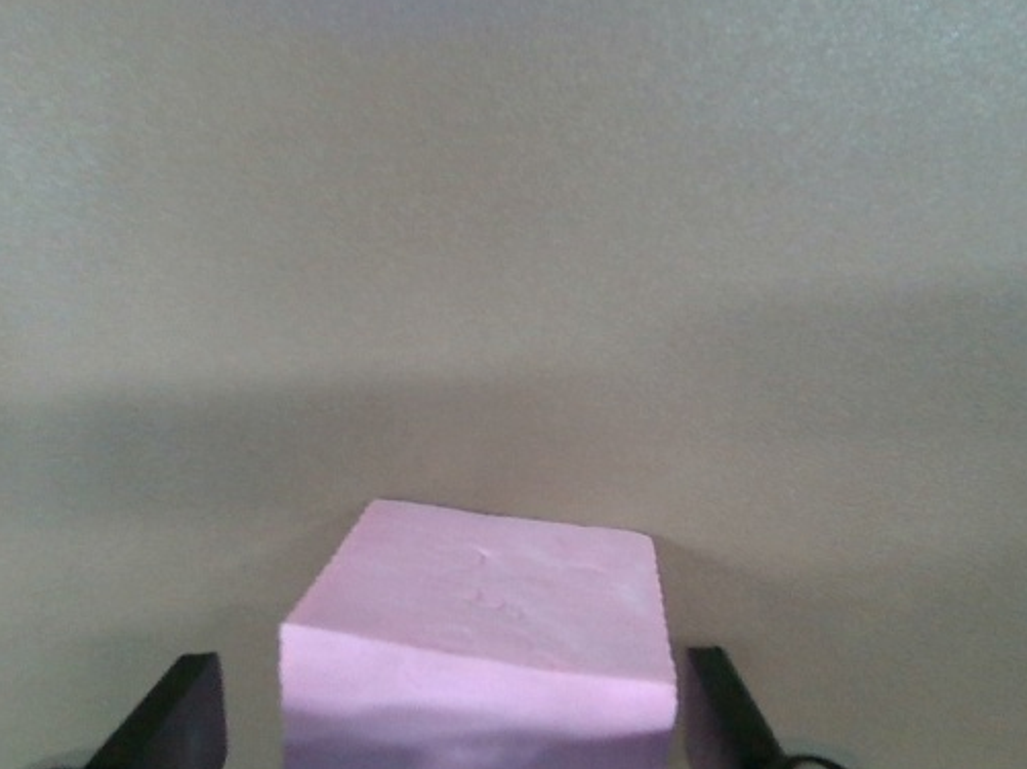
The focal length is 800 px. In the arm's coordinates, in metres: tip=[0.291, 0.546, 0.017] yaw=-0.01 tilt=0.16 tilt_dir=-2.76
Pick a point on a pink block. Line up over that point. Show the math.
Pink block: at (478, 692)
Going straight down, the gripper lands at: (457, 661)
Gap right in the picture ≈ 0.012 m
Gap up in the picture ≈ 0.018 m, after correcting for the viewing angle (in raw pixels, the point is below the landing spot)
Picture right, in the arm's axes = (cos(yaw), sin(yaw)) = (cos(-0.01), sin(-0.01)) = (1.000, -0.010)
Picture up, in the arm's axes = (-sin(yaw), cos(yaw)) = (0.010, 1.000)
Move = gap right · picture right + gap up · picture up = 0.012 · (1.000, -0.010) + 0.018 · (0.010, 1.000) = (0.012, 0.018) m
Target = tip + move = (0.291, 0.546) + (0.012, 0.018) = (0.303, 0.564) m
Length of the move = √(0.012² + 0.018²) = 0.022 m
Lined up already (within 0.02 m)? 0.022 ≥ 0.02, so no
